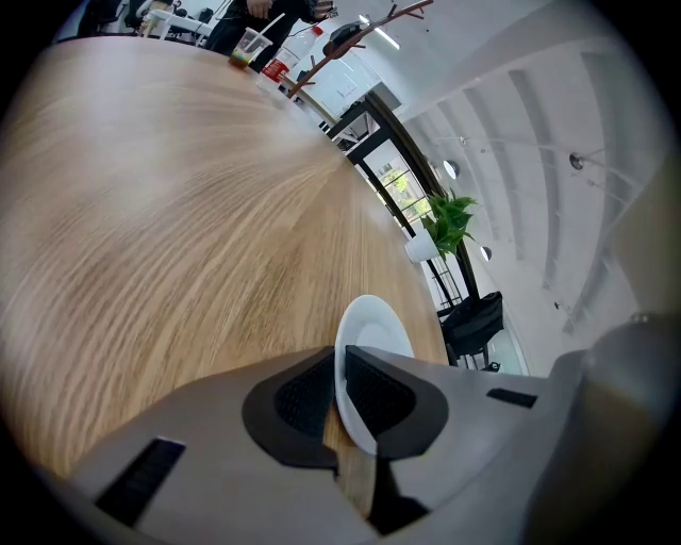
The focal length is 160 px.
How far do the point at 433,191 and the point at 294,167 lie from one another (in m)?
0.69

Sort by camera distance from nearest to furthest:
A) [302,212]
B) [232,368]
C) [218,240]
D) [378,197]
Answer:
[232,368] < [218,240] < [302,212] < [378,197]

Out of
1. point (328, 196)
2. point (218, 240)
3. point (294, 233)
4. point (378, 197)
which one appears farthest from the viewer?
point (378, 197)

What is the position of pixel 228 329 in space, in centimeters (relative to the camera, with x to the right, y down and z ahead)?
(-5.5, 2.9, 6.8)

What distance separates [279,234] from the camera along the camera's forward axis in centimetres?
12.1

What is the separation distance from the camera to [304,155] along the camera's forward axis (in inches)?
9.22

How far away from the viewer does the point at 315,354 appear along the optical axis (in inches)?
3.70

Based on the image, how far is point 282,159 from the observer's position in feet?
0.57

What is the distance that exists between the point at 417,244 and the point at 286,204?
46.6cm

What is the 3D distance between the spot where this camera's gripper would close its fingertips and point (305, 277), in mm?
61

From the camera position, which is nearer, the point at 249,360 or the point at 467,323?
the point at 249,360

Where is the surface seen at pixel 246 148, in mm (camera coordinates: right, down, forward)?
(-97, -127, 130)

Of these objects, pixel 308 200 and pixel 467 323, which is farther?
pixel 467 323

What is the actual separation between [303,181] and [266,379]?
210mm

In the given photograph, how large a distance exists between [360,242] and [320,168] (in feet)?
0.51

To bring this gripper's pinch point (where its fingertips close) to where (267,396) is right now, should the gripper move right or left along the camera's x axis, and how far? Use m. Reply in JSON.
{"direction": "left", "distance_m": 0.037}

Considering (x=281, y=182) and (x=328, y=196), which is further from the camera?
(x=328, y=196)

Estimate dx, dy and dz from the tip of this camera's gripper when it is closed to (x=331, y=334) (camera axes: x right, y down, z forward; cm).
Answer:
(-1.4, -0.3, 1.1)

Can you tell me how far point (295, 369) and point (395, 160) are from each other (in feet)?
21.29

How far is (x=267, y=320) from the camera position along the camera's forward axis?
86 mm

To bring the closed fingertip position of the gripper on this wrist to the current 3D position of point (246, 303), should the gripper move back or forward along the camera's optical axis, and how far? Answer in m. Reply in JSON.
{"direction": "back", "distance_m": 0.029}

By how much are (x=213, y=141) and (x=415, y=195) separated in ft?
21.51

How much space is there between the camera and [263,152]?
14.9cm

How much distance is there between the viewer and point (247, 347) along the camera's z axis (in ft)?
0.23

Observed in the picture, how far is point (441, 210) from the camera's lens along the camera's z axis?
420 mm

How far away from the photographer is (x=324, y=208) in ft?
0.66

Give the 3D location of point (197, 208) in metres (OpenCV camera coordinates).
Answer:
(-0.086, -0.038, 0.075)
